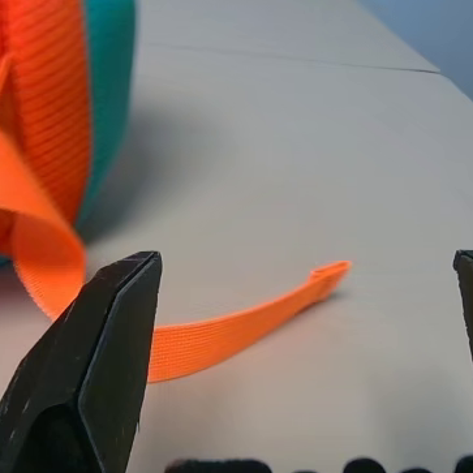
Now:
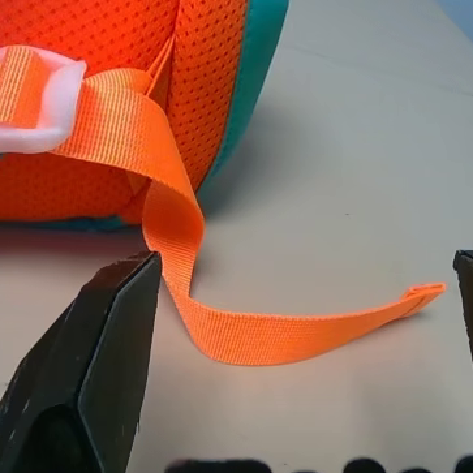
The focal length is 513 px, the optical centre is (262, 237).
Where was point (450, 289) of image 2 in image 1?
[370, 264]
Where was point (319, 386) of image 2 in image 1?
[238, 389]
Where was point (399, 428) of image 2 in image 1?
[325, 416]
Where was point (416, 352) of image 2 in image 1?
[339, 335]
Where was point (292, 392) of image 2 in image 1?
[208, 402]
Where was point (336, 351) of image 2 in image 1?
[254, 349]
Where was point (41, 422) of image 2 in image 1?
on the gripper
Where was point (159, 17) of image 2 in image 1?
out of view
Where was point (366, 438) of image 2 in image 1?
[291, 434]
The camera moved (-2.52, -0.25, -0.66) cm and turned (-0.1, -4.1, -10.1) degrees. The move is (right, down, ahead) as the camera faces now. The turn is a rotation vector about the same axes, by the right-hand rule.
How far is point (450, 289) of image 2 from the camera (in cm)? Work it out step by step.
Same point in image 1: (370, 264)
Lens distortion: small
Corrected for the turn = (370, 264) rotated by (0.1, 4.1, 10.1) degrees = (402, 286)
Shift in x = 402 − 450 = -48 px
Pixels from centre = 402 − 262 = 140 px
Depth = (focal length × move right − pixels from centre × move ahead) ÷ shift = (513 × (-2.52) − 140 × (-0.66)) ÷ (-48) = (-1292.76 − (-92.4)) ÷ (-48) = -1200.36 ÷ (-48) = 25.0 cm
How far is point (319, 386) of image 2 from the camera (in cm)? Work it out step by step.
Same point in image 1: (238, 389)
Lens distortion: small
Corrected for the turn = (238, 389) rotated by (0.1, 4.1, 10.1) degrees = (248, 384)
Shift in x = 248 − 319 = -71 px
Pixels from centre = 248 − 262 = -14 px
Depth = (focal length × move right − pixels from centre × move ahead) ÷ shift = (513 × (-2.52) − (-14) × (-0.66)) ÷ (-71) = (-1292.76 − 9.24) ÷ (-71) = -1302 ÷ (-71) = 18.3 cm
